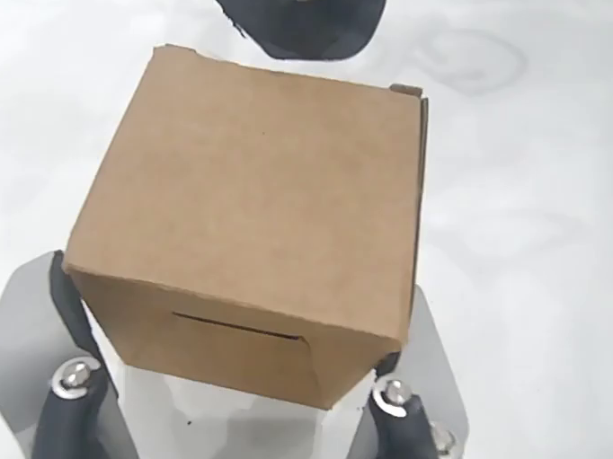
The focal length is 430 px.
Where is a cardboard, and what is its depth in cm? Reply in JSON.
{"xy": [244, 241], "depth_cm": 9.3}
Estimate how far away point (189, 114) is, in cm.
11.3
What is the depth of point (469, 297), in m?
0.18
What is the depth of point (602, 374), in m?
0.17
